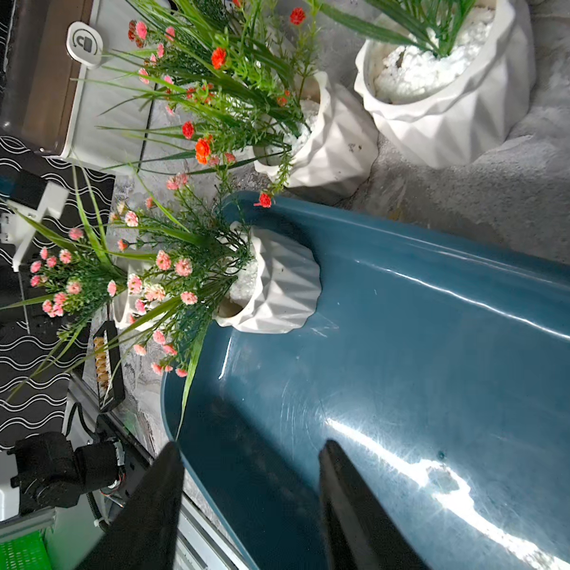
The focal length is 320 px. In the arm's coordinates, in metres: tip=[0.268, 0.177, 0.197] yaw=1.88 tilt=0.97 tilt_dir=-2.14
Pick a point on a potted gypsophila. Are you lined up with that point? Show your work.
Potted gypsophila: at (444, 62)
Going straight down, the gripper lands at: (432, 402)
Error right in the picture ~ 0.044 m
Error up in the picture ~ 0.191 m
Picture right, in the arm's axes = (cos(yaw), sin(yaw)) = (cos(1.88), sin(1.88)) = (-0.304, 0.953)
Picture up, in the arm's axes = (-sin(yaw), cos(yaw)) = (-0.953, -0.304)
Move = error right * picture right + error up * picture up = 0.044 * (-0.304, 0.953) + 0.191 * (-0.953, -0.304) = (-0.195, -0.016) m
New position = tip + move = (0.268, 0.177) + (-0.195, -0.016) = (0.073, 0.161) m
Distance to move = sqrt((-0.195)**2 + (-0.016)**2) = 0.196 m
Lined up (within 0.02 m)? 0.196 >= 0.02, so no
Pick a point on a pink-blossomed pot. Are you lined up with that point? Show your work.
Pink-blossomed pot: at (277, 311)
Going straight down, the gripper lands at: (432, 402)
Error right in the picture ~ -0.102 m
Error up in the picture ~ 0.064 m
Picture right, in the arm's axes = (cos(yaw), sin(yaw)) = (cos(1.88), sin(1.88)) = (-0.304, 0.953)
Picture up, in the arm's axes = (-sin(yaw), cos(yaw)) = (-0.953, -0.304)
Move = error right * picture right + error up * picture up = -0.102 * (-0.304, 0.953) + 0.064 * (-0.953, -0.304) = (-0.030, -0.117) m
New position = tip + move = (0.268, 0.177) + (-0.030, -0.117) = (0.238, 0.060) m
Distance to move = sqrt((-0.030)**2 + (-0.117)**2) = 0.121 m
Lined up (within 0.02 m)? 0.121 >= 0.02, so no
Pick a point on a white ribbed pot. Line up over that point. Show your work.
White ribbed pot: at (441, 129)
Going straight down, the gripper lands at: (432, 402)
Error right in the picture ~ 0.037 m
Error up in the picture ~ 0.155 m
Picture right, in the arm's axes = (cos(yaw), sin(yaw)) = (cos(1.88), sin(1.88)) = (-0.304, 0.953)
Picture up, in the arm's axes = (-sin(yaw), cos(yaw)) = (-0.953, -0.304)
Move = error right * picture right + error up * picture up = 0.037 * (-0.304, 0.953) + 0.155 * (-0.953, -0.304) = (-0.159, -0.012) m
New position = tip + move = (0.268, 0.177) + (-0.159, -0.012) = (0.109, 0.165) m
Distance to move = sqrt((-0.159)**2 + (-0.012)**2) = 0.159 m
Lined up before the move (within 0.02 m)? 0.159 >= 0.02, so no
